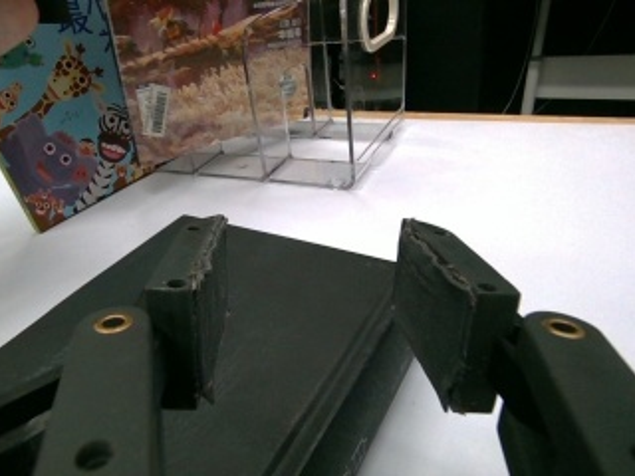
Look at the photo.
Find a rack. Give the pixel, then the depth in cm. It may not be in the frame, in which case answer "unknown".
(324, 110), 46 centimeters

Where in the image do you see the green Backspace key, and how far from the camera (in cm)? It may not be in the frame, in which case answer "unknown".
unknown

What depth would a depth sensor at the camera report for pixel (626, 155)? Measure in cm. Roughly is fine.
Looks like 34 centimeters.

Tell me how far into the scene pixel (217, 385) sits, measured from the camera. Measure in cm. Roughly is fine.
Pixel (217, 385) sits about 15 centimeters away.

